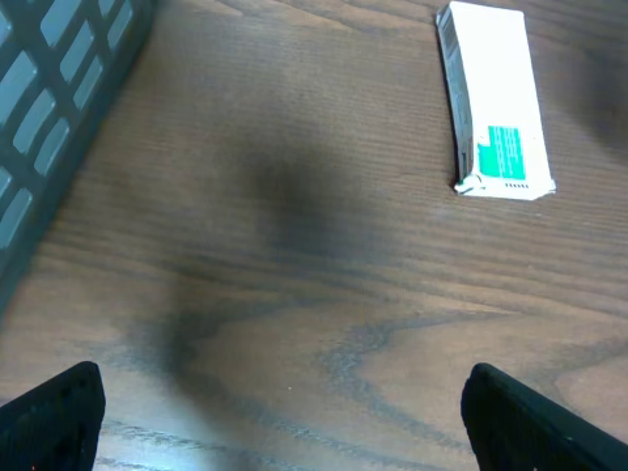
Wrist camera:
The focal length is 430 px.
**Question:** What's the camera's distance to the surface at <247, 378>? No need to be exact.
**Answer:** ~0.21 m.

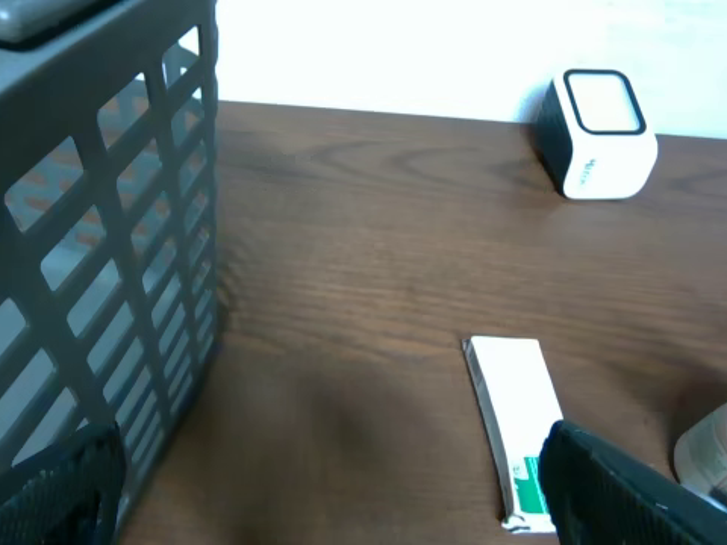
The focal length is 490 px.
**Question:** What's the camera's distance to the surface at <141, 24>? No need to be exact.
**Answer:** ~0.12 m.

